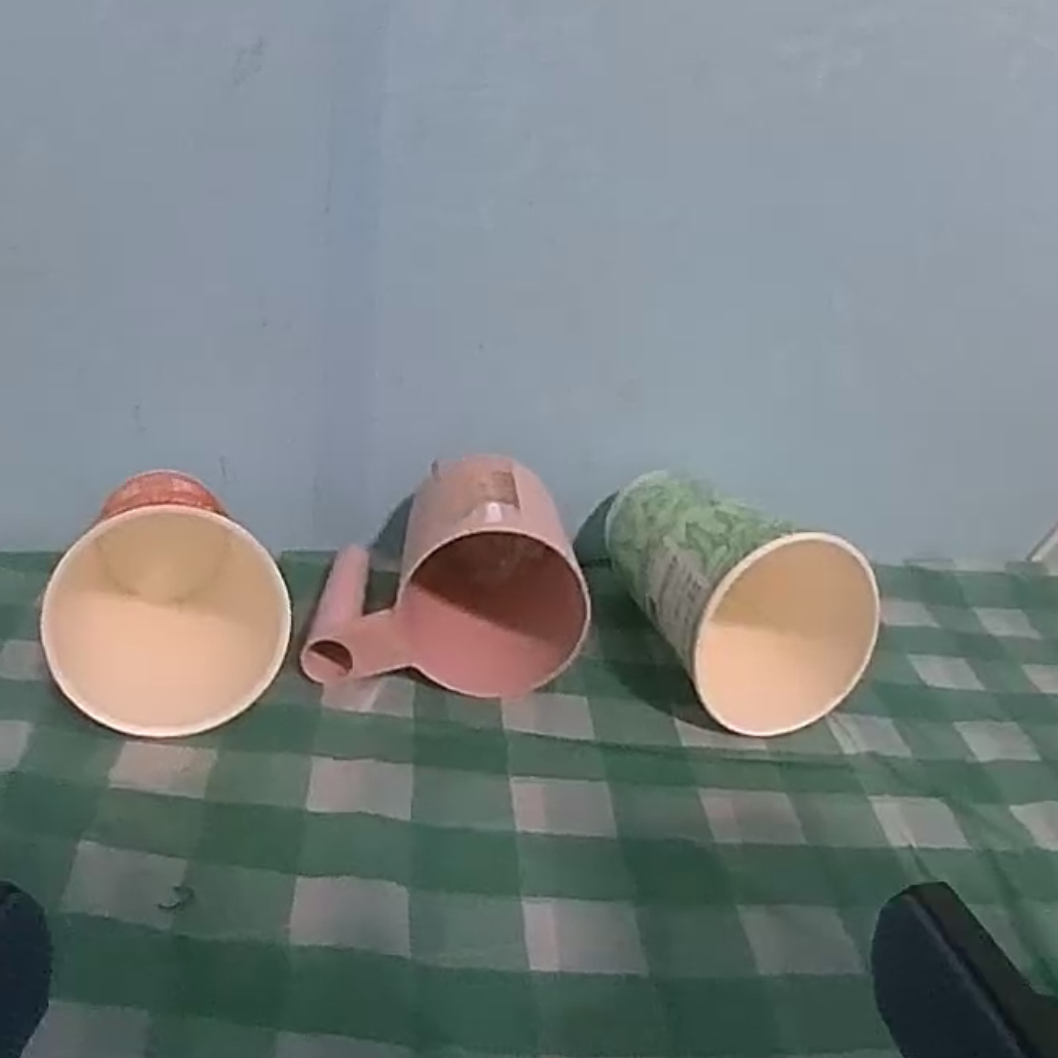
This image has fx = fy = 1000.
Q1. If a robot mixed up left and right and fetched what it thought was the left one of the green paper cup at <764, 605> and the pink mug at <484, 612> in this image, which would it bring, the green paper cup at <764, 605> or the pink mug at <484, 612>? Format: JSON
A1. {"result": "the green paper cup"}

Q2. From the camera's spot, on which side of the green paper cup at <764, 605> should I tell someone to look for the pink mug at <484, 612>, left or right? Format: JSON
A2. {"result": "left"}

